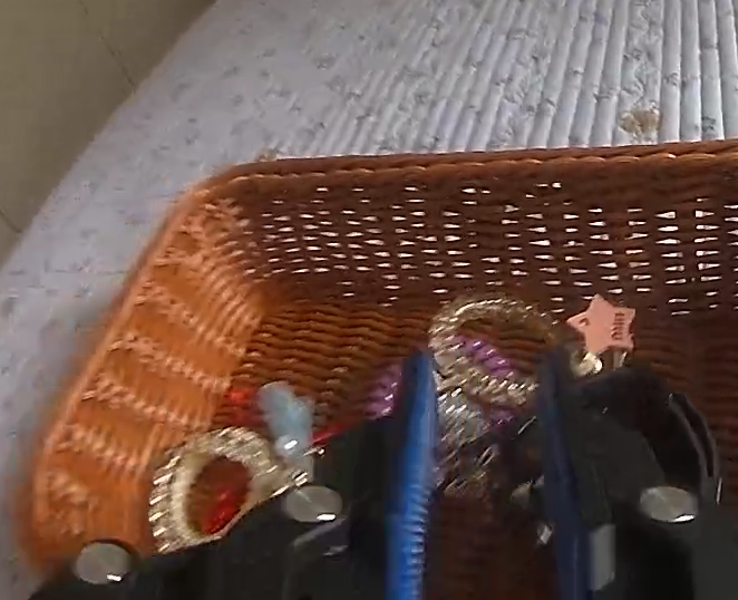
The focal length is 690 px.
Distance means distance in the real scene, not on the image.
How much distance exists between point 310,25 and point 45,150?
87.0 centimetres

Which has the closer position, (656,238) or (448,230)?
(656,238)

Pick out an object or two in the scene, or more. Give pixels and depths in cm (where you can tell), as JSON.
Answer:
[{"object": "gold coil ring", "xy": [492, 327]}, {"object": "pink star", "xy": [605, 327], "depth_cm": 22.2}]

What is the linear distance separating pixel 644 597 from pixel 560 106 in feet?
1.00

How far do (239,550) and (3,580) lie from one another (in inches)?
11.55

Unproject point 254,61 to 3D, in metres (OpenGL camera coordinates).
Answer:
(-0.093, 0.181, -0.510)

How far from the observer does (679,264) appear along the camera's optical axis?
215 millimetres

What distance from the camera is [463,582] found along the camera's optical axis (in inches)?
7.84

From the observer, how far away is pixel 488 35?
0.41 m

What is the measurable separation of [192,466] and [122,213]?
24.9 cm

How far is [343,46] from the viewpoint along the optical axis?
469 mm

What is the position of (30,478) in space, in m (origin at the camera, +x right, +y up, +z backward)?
(-0.128, -0.069, -0.229)

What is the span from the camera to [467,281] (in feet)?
0.86

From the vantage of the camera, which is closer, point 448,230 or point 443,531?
point 443,531

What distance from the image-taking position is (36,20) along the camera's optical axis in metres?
1.11

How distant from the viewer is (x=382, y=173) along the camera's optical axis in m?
0.25

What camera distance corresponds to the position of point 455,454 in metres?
0.20

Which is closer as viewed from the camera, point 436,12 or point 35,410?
point 35,410
